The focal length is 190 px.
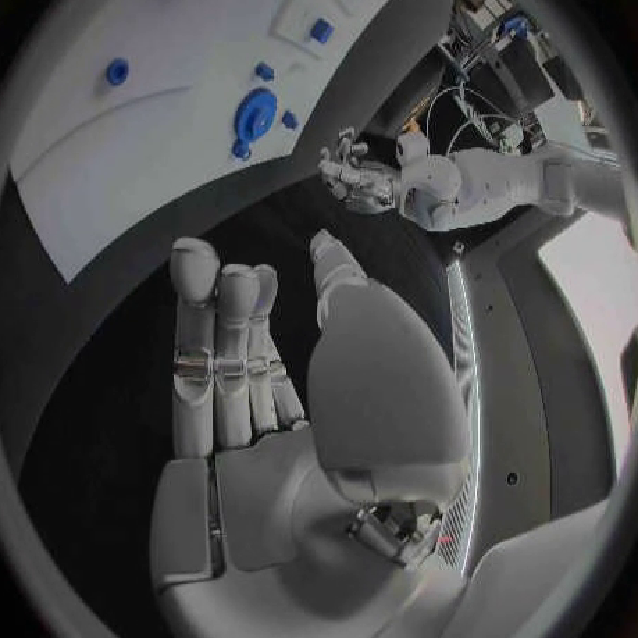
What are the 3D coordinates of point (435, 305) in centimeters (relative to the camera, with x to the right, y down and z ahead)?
(122.3, -11.7, 174.5)

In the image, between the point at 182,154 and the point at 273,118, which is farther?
the point at 273,118

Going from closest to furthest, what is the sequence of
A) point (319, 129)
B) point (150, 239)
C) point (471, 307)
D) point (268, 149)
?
point (150, 239)
point (268, 149)
point (319, 129)
point (471, 307)

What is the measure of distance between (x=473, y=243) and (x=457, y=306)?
1074 mm

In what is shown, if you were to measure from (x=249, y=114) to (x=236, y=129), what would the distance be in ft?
0.068

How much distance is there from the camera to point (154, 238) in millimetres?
175

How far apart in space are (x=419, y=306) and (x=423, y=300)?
0.140 m

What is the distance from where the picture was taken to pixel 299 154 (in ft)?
1.204

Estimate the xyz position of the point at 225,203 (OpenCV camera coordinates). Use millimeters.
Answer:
(-160, -161, 276)

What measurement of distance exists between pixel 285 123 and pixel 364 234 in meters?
1.156

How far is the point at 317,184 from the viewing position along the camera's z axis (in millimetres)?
1109

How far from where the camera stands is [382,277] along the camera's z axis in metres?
1.239

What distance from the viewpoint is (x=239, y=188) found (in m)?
0.278

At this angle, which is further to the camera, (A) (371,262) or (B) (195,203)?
(A) (371,262)

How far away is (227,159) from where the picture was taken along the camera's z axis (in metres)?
0.192

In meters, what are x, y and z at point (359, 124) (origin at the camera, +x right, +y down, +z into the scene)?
(0.137, -0.506, 0.477)

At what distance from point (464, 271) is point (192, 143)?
9.753ft

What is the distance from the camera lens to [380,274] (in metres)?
1.227

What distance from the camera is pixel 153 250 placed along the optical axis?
0.186 metres

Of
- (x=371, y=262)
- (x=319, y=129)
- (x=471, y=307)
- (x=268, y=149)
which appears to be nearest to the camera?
(x=268, y=149)

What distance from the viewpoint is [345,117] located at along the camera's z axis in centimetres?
37.3

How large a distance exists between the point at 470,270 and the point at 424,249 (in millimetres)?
763

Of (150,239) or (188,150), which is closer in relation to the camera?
(188,150)
